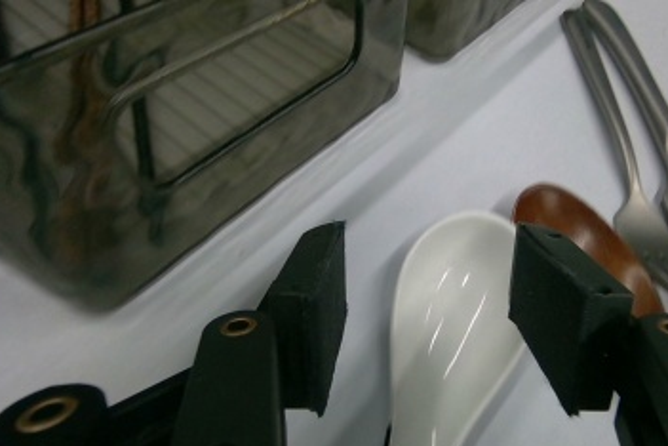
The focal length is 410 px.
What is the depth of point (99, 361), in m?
0.124
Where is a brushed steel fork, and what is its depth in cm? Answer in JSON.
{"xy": [642, 225], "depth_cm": 16.1}
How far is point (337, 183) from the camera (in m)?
0.164
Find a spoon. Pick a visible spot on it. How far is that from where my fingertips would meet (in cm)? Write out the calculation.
Where the fingertips would meet: pixel (429, 256), depth ≈ 11.4 cm
Spoon: pixel (549, 206), depth ≈ 14.0 cm
Ahead = object depth − fingertip depth = 14.0 − 11.4 = 2.6 cm
Right of the fingertips ≈ 4.3 cm
Down from the fingertips ≈ -1.5 cm
Straight-line distance = √(ahead² + right² + down²) = √(2.6² + 4.3² + (-1.5)²) = 5.2 cm
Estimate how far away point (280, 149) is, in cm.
14.5
